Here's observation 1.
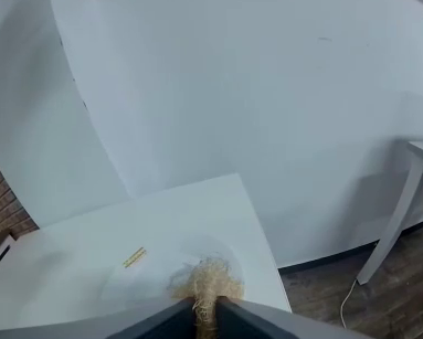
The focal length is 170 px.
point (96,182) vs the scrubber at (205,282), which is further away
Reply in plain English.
The more distant is point (96,182).
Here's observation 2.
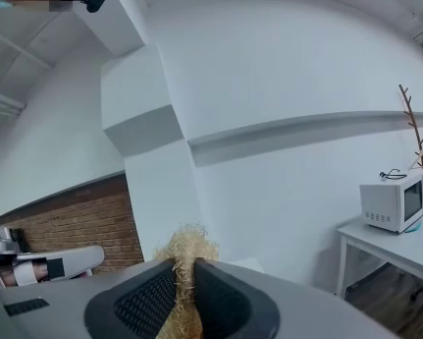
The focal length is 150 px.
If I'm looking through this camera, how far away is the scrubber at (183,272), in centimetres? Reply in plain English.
Maybe 9.0 cm.
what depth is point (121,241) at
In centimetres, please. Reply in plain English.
Point (121,241) sits about 91.0 cm away.
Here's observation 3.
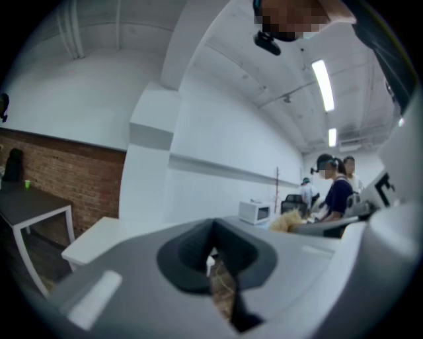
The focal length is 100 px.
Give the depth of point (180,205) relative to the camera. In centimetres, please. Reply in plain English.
111.0 cm or so.
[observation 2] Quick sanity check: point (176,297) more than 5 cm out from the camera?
Yes
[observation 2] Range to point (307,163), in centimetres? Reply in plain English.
Close to 94.3 cm.
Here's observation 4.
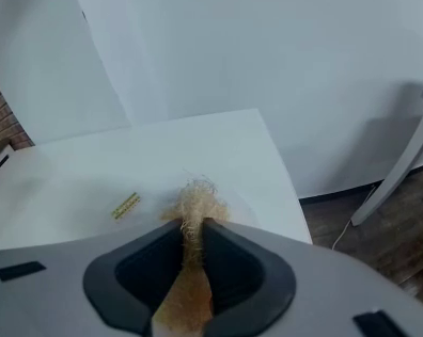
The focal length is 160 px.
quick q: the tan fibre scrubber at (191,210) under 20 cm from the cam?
Yes
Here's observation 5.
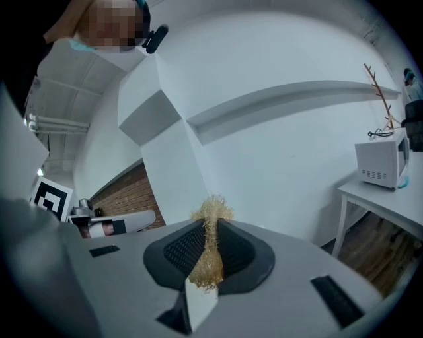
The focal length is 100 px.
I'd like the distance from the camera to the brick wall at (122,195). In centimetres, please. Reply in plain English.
103.5 cm or so.
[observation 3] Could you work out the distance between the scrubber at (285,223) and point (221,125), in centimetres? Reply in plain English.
Around 141.9 cm.
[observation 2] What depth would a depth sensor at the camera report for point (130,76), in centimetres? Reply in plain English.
The depth is 69.6 cm.
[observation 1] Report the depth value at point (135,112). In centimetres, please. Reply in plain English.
44.1 cm.
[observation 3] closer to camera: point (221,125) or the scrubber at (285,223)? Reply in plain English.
Going with the scrubber at (285,223).
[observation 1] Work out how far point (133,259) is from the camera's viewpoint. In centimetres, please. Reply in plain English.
I'd estimate 18.1 cm.
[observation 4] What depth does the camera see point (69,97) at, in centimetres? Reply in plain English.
22.7 cm, roughly.
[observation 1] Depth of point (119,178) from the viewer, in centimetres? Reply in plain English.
32.5 cm from the camera.
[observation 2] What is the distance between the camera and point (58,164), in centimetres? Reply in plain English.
The camera is 84.3 cm from point (58,164).
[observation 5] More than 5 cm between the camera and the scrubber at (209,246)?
Yes
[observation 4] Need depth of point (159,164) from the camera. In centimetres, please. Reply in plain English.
The depth is 20.4 cm.
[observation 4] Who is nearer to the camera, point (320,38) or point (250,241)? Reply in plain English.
The closer one is point (250,241).
